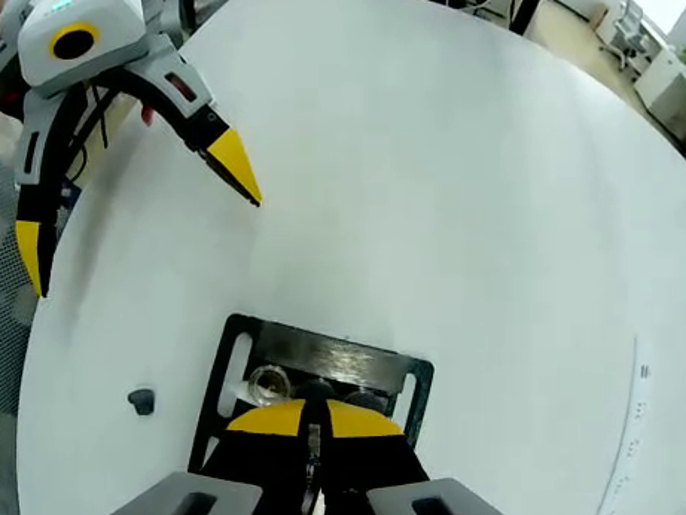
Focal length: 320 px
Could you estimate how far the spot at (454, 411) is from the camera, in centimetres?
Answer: 19.2 centimetres from the camera.
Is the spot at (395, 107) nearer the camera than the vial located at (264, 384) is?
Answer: no
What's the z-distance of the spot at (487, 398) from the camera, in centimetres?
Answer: Its depth is about 19.6 centimetres.
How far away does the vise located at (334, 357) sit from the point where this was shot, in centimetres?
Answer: It's about 15.6 centimetres away.
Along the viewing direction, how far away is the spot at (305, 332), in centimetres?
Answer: The spot at (305, 332) sits about 16.0 centimetres away.
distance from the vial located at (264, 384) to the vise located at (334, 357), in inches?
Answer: Just about 1.5 inches.
